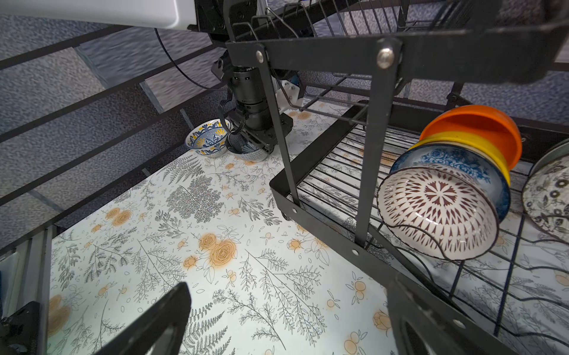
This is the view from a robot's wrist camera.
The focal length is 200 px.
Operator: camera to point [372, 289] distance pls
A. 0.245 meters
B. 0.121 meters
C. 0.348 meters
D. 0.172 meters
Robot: A.
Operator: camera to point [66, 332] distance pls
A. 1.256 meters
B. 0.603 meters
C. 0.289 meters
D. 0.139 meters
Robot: C.
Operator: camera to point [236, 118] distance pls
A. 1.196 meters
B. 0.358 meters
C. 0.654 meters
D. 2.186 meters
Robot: B.
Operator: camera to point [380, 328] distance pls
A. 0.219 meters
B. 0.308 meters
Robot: A.
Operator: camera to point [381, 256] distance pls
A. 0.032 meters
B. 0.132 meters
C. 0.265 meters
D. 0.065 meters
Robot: C.
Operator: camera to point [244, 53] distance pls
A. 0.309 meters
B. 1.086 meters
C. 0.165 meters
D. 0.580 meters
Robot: C.
